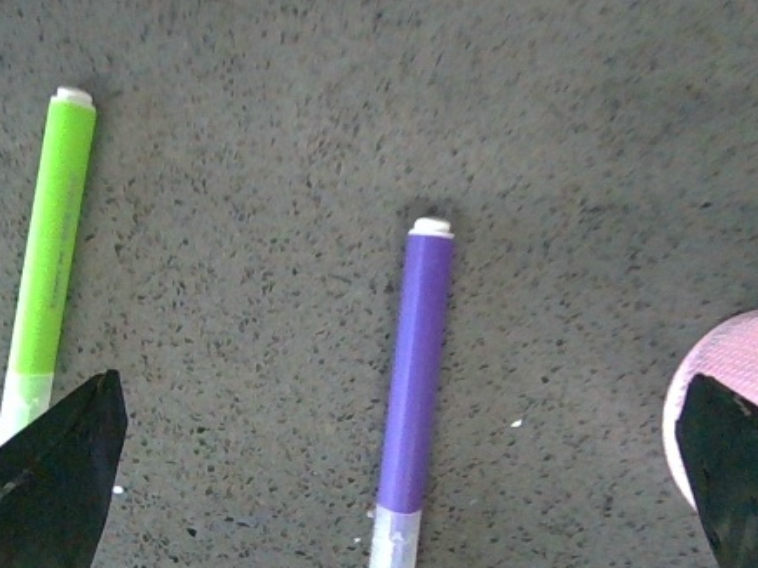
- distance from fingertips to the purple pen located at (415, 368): 13 centimetres
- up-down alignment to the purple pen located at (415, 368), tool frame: down by 8 centimetres
